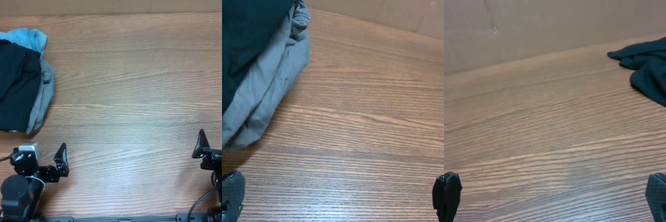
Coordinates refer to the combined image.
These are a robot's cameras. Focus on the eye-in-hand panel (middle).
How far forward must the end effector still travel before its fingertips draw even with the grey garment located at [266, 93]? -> The grey garment located at [266, 93] is 0.106 m ahead.
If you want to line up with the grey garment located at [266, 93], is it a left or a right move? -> That's left.
